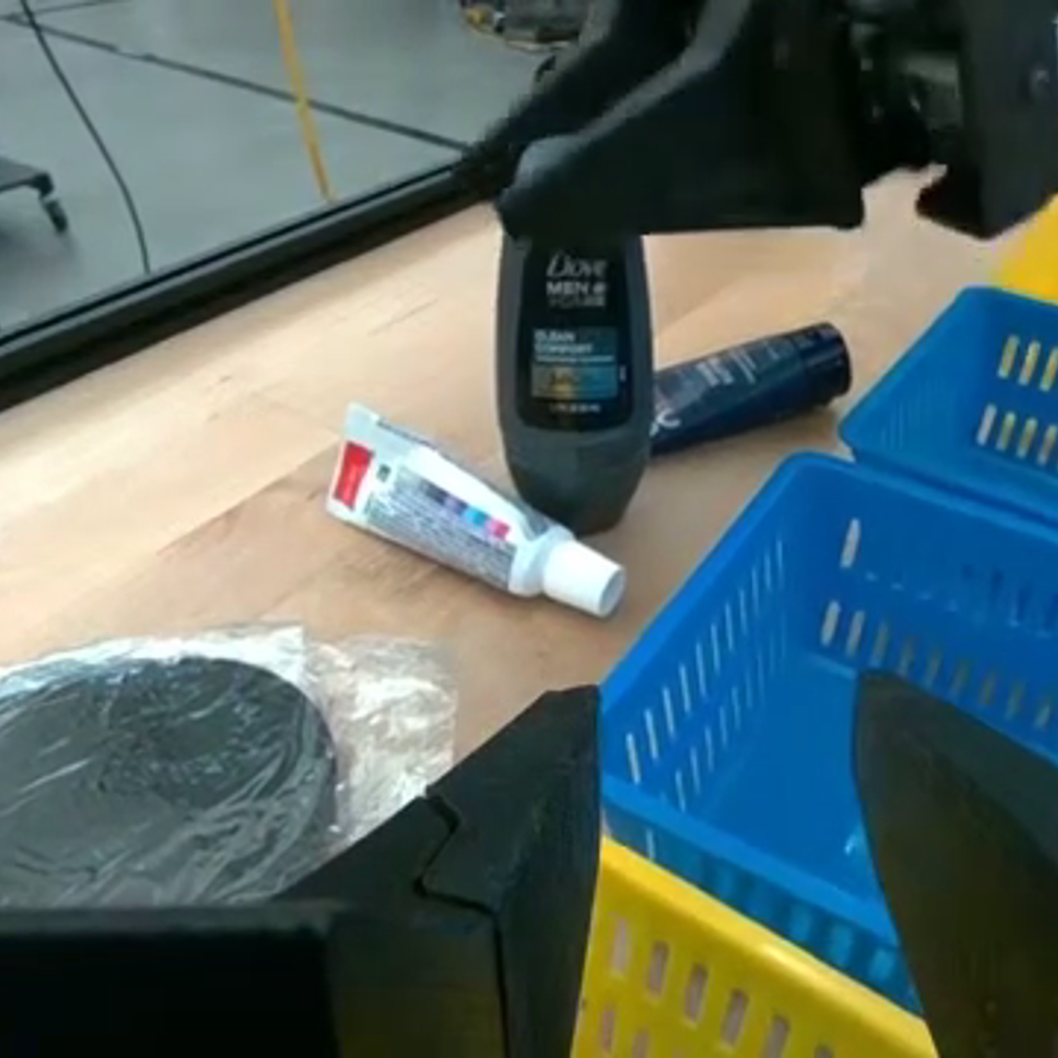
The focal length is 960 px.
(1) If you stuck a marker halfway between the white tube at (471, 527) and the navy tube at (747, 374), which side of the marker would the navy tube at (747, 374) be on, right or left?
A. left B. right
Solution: B. right
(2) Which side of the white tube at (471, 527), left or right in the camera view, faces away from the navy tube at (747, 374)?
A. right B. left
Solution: B. left
